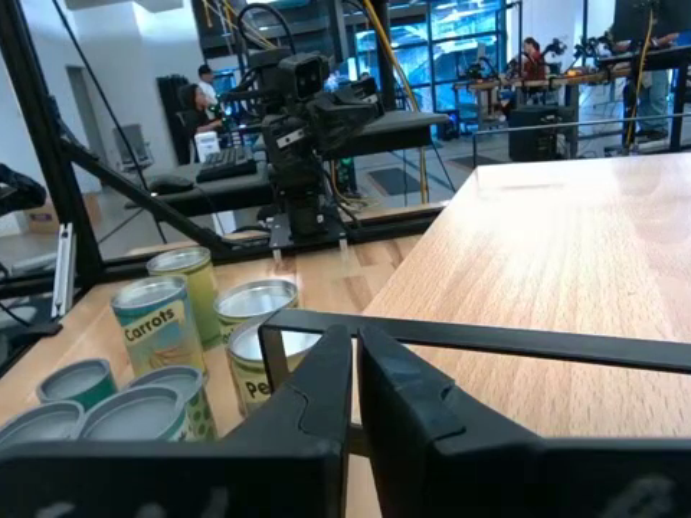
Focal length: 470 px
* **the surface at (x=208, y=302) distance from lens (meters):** 0.49
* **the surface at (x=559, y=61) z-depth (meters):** 4.78
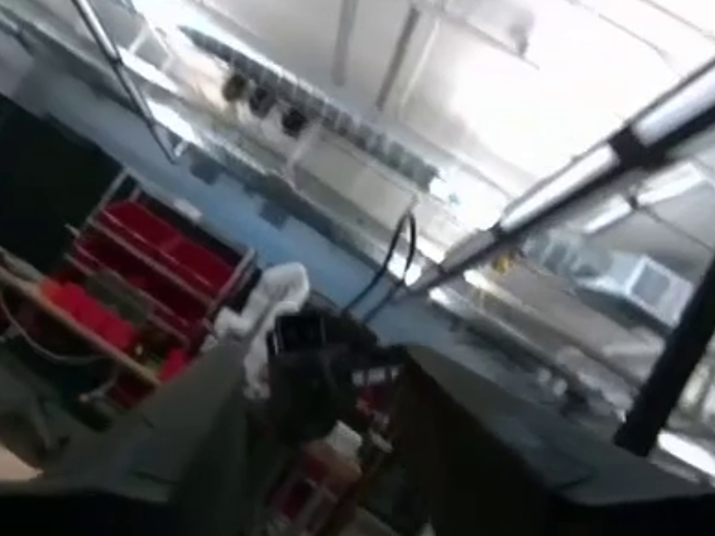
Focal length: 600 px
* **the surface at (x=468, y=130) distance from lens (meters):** 3.69
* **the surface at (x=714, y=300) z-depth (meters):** 0.81
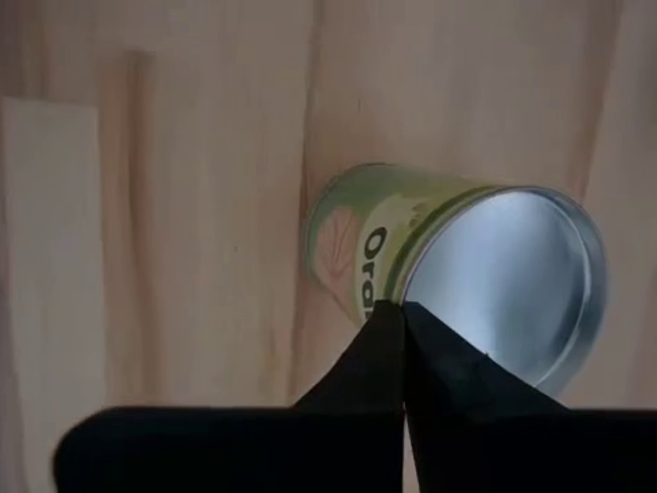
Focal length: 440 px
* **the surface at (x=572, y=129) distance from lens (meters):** 0.21
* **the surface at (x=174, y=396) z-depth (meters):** 0.24
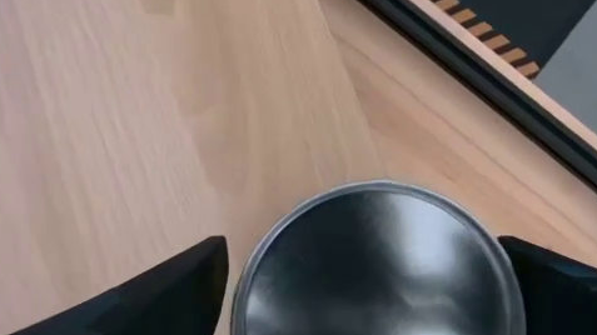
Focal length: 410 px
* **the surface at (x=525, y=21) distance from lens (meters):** 1.05
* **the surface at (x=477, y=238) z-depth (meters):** 0.10
